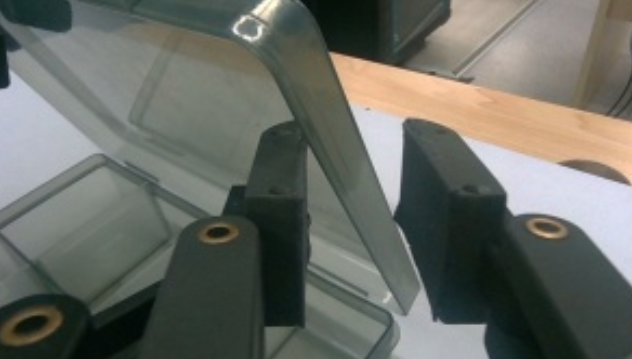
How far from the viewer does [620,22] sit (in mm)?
1423

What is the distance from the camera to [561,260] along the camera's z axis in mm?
64

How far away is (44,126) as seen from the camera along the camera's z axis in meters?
0.379

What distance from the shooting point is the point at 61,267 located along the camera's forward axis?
217 millimetres

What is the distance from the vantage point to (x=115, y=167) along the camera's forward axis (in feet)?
0.844

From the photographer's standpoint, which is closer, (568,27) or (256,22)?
(256,22)

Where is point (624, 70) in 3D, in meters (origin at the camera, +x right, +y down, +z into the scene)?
(1.095, -0.388, 1.636)

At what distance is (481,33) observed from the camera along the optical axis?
6.573 ft

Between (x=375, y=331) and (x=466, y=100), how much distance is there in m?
0.270

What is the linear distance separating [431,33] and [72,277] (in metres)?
2.044

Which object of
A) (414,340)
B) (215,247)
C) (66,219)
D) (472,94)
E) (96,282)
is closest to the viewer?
(215,247)

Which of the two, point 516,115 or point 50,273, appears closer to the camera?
point 50,273

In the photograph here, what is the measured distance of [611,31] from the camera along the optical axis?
1385mm

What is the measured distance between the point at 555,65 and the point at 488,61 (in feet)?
0.784

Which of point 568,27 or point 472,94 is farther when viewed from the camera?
point 568,27

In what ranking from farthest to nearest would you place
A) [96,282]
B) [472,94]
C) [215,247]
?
[472,94] → [96,282] → [215,247]

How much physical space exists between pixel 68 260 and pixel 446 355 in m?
0.176

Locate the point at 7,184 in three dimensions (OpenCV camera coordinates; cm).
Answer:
(-21.2, 0.4, 32.5)

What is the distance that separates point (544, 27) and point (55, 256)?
219.8 centimetres

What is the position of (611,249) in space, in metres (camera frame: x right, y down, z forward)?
(0.148, 0.035, 0.232)

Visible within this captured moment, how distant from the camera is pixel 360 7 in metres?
1.404

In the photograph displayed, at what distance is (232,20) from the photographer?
0.080 m

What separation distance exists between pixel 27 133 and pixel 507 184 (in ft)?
1.176
